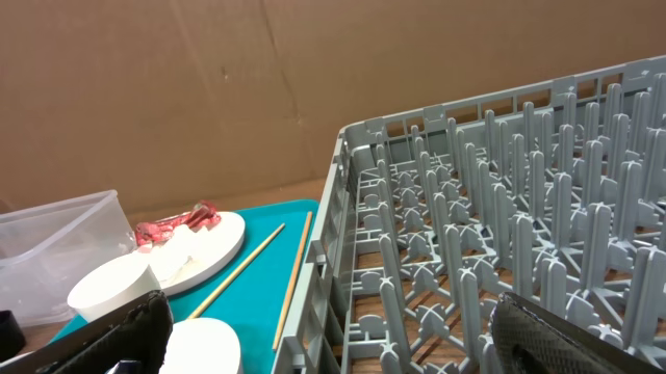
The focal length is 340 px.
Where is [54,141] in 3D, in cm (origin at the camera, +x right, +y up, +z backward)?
(-57.5, 9.2, -69.8)

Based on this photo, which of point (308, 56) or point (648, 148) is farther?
point (308, 56)

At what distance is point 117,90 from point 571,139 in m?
0.727

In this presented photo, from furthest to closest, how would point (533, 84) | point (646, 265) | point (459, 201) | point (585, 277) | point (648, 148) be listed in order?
point (533, 84) > point (459, 201) > point (648, 148) > point (585, 277) > point (646, 265)

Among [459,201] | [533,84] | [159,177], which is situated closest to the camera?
[459,201]

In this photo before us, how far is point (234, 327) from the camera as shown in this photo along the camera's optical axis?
0.355 meters

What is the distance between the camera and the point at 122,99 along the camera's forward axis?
63.3 cm

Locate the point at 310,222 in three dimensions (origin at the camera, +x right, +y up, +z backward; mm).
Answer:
(-29, -56, -505)

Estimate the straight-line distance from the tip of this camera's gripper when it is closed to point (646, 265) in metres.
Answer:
0.207

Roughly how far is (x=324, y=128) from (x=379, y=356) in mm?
419

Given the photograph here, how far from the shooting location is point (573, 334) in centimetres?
6.8

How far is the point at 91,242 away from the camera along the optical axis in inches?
19.52

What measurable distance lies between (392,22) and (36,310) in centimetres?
65.1

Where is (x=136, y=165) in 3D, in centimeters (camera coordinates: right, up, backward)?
(-40.2, 4.2, -69.9)

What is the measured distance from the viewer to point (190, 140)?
65.6 centimetres

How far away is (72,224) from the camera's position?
18.43 inches

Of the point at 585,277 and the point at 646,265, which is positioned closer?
the point at 646,265

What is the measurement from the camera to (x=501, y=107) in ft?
1.742

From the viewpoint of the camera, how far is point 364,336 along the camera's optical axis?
0.291 m

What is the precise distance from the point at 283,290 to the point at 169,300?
155mm

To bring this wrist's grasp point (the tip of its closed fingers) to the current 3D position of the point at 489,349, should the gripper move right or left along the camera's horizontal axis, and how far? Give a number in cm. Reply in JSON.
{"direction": "right", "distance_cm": 11.4}

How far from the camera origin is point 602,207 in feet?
0.781

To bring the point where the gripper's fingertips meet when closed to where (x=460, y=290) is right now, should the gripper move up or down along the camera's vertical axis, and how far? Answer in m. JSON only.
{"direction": "down", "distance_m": 0.034}

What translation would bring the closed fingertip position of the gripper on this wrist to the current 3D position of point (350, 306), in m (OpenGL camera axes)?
(0.019, -0.080, -0.223)

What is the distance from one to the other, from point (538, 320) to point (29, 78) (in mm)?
868

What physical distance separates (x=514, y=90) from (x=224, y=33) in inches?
18.56
